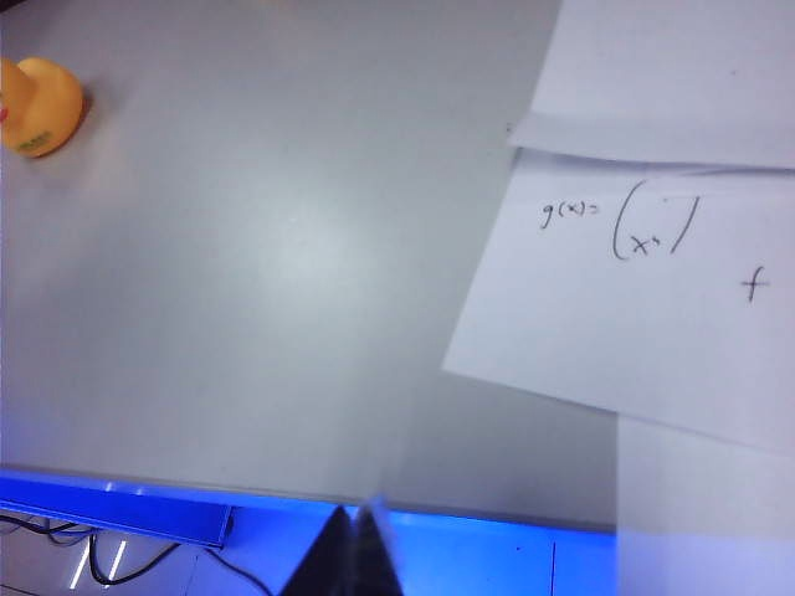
**how much do i slide the jaws over and up or down so they're lined up on the yellow duck at (40, 92)
Reply in plain English.**
You point straight at the yellow duck at (40, 92) after moving 0.158 m to the left and 0.027 m up.

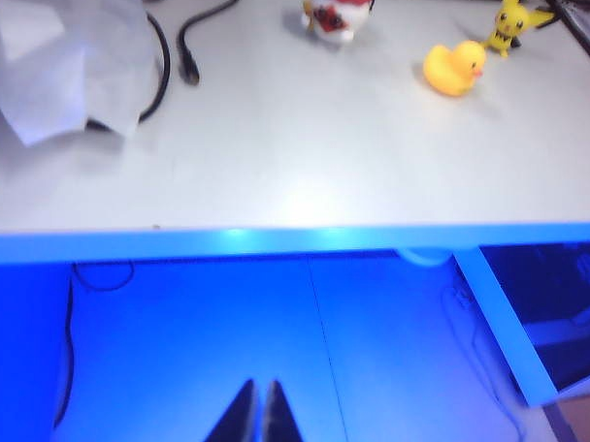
**how much do i slide the jaws over and up or down so they're lined up on the yellow duck at (451, 70)
Reply in plain English.**
You point straight at the yellow duck at (451, 70) after moving 0.130 m to the right and 0.002 m up.

